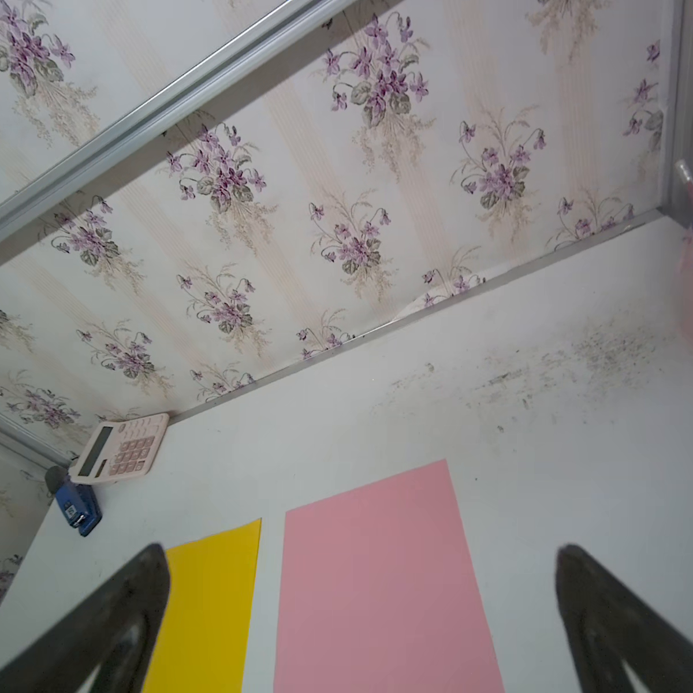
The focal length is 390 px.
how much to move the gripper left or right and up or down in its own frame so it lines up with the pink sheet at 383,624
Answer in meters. right by 0.025 m, then down by 0.293 m
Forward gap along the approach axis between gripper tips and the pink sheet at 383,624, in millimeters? 154 mm
